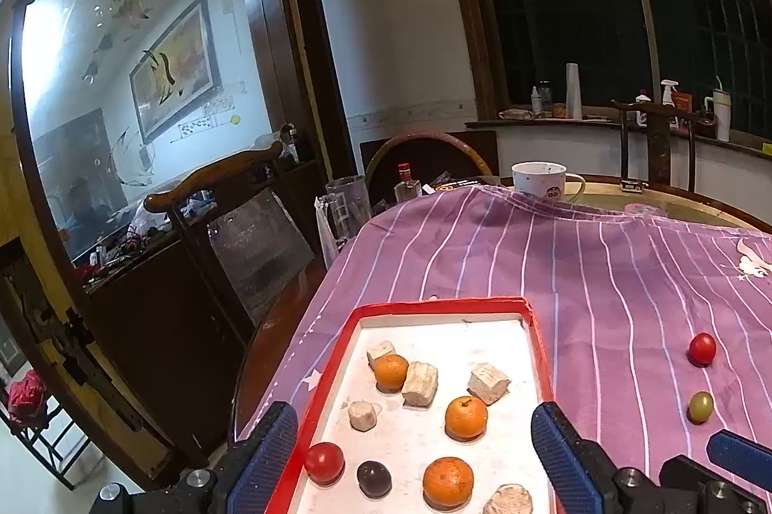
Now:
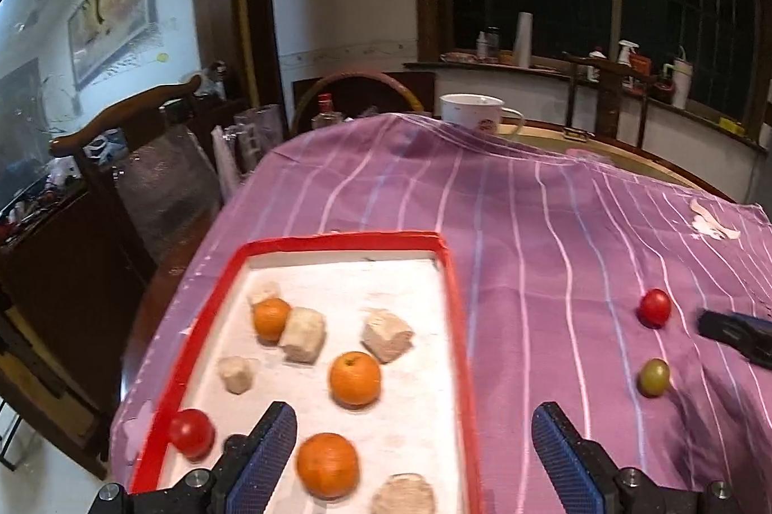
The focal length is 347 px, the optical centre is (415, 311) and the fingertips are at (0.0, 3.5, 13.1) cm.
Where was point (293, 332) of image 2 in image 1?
[413, 381]
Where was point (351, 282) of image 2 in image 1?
[453, 340]
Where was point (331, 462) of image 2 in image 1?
[454, 477]
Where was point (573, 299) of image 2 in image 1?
[635, 347]
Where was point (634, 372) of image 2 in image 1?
[684, 405]
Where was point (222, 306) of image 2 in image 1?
[342, 360]
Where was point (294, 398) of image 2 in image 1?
[414, 434]
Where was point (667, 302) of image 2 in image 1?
[712, 343]
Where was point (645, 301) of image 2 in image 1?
[693, 344]
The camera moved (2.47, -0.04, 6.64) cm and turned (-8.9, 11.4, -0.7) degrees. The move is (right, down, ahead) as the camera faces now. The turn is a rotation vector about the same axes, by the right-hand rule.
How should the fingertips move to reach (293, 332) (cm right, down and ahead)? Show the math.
Match in image 1: (413, 381)
Lens distortion: too large to triangulate
Depth by eye ~ 23.6 cm
Right of the camera ~ -8.6 cm
Down from the camera ~ 1.5 cm
Offset = (right, down, depth) - fingertips = (-8.6, 1.5, 23.6) - (0.0, 3.5, 13.1) = (-8.6, -2.0, 10.5) cm
Between the fingers? no
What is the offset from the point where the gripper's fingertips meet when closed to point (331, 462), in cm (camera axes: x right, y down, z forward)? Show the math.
Match in image 1: (454, 477)
Lens distortion: too large to triangulate
Depth by eye ~ 16.2 cm
Right of the camera ~ -4.3 cm
Down from the camera ~ 7.7 cm
Offset = (right, down, depth) - fingertips = (-4.3, 7.7, 16.2) - (0.0, 3.5, 13.1) = (-4.3, 4.2, 3.1) cm
Between the fingers? no
